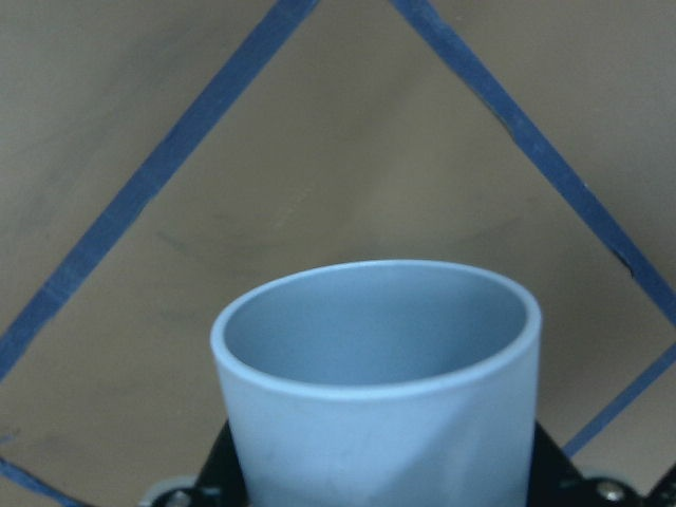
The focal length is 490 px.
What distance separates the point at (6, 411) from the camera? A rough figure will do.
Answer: 19 cm
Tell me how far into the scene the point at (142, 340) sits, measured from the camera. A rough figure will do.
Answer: 19 cm
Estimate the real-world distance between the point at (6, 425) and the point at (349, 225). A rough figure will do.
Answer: 16 cm
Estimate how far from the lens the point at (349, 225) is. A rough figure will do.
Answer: 19 cm
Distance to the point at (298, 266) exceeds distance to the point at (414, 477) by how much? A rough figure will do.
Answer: 10 cm
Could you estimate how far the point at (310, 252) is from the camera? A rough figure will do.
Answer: 19 cm
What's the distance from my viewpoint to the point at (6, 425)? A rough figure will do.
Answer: 19 cm
